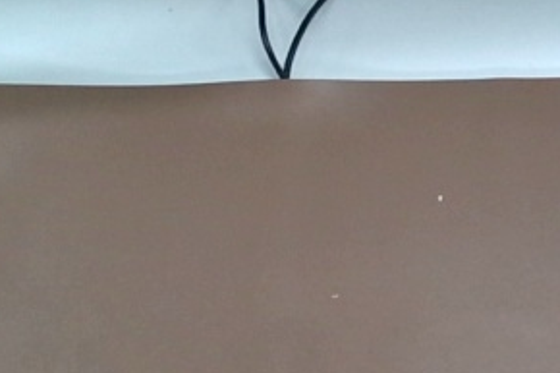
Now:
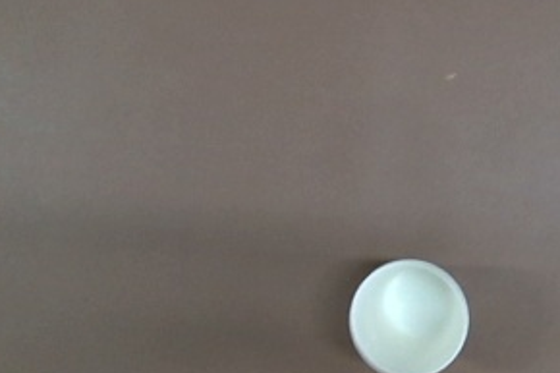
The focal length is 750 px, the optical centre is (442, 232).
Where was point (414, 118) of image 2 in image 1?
[306, 335]
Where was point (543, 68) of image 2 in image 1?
[412, 282]
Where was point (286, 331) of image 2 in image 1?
out of view
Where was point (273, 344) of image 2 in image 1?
out of view
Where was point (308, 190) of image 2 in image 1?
out of view
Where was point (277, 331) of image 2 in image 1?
out of view
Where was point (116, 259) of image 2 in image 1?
out of view
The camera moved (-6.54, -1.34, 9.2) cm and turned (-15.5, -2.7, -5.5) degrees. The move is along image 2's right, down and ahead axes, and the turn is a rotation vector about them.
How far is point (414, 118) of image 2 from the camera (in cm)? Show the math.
Same point in image 1: (306, 335)
Lens distortion: small
With the camera's turn undone = (306, 335) rotated by (15.5, 2.7, 5.5) degrees = (343, 119)
Disparity in x = 343 − 414 = -71 px
Pixels from centre = 343 − 442 = -99 px
Depth = (focal length × move right − pixels from centre × move ahead) / disparity = (750 × (-6.54) − (-99) × 9.2) / (-71) = (-4905 − (-910.8)) / (-71) = -3994.2 / (-71) = 56.3 cm
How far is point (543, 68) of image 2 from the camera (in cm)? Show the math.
Same point in image 1: (412, 282)
Lens distortion: small
With the camera's turn undone = (412, 282) rotated by (15.5, 2.7, 5.5) degrees = (452, 76)
Disparity in x = 452 − 543 = -91 px
Pixels from centre = 452 − 442 = 10 px
Depth = (focal length × move right − pixels from centre × move ahead) / disparity = (750 × (-6.54) − 10 × 9.2) / (-91) = (-4905 − 92) / (-91) = -4997 / (-91) = 54.9 cm
